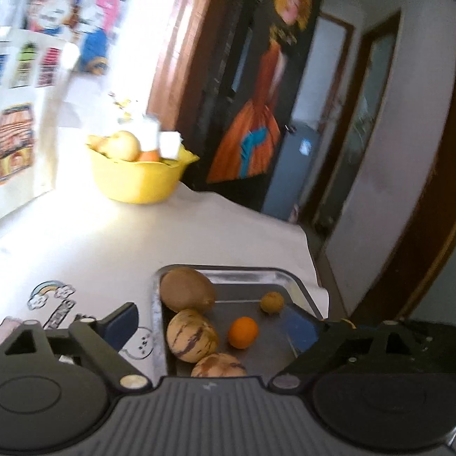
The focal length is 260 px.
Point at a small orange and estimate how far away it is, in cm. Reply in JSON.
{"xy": [243, 331], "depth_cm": 24.7}
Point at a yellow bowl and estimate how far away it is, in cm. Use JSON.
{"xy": [138, 182], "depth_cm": 41.4}
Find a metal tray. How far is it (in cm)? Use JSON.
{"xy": [239, 287], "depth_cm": 33.8}
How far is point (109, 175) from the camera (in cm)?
40.4
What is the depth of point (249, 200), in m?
1.381
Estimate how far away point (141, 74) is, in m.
0.465
